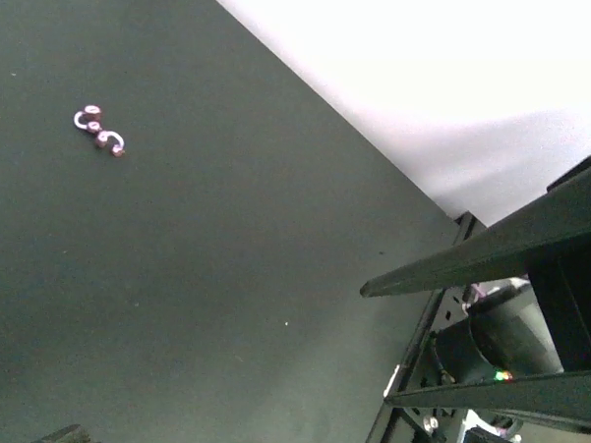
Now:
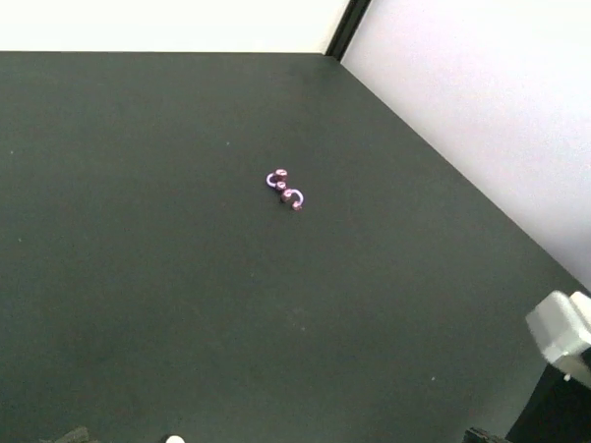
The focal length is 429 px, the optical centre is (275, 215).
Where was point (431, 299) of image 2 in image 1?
[281, 235]
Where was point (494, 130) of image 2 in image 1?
[338, 35]
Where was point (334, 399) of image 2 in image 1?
[179, 378]
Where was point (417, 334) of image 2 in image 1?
[268, 279]
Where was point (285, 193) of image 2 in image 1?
[100, 136]
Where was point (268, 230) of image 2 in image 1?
[82, 188]
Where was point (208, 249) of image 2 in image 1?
out of view
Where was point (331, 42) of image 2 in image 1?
out of view
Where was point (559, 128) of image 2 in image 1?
[399, 32]
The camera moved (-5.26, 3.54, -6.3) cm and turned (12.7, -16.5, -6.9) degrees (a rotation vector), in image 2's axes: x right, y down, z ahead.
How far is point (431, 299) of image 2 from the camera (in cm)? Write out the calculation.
Same point in image 1: (281, 235)
Lens distortion: small
With the camera's turn undone = (281, 235) rotated by (-12.7, 16.5, 6.9) degrees = (403, 345)
Disparity in y = 345 - 299 = 46 px
Pixels from centre = 345 - 215 = 130 px
Depth = (focal length * move down - pixels from centre * move ahead) / disparity = (429 * 3.54 - 130 * (-6.3)) / 46 = (1518.66 - (-819)) / 46 = 2337.66 / 46 = 50.8 cm
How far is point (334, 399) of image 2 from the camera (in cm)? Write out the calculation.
Same point in image 1: (179, 378)
Lens distortion: small
With the camera's turn undone = (179, 378) rotated by (-12.7, 16.5, 6.9) degrees = (274, 485)
Disparity in y = 485 - 399 = 86 px
Pixels from centre = 485 - 215 = 270 px
Depth = (focal length * move down - pixels from centre * move ahead) / disparity = (429 * 3.54 - 270 * (-6.3)) / 86 = (1518.66 - (-1701)) / 86 = 3219.66 / 86 = 37.4 cm
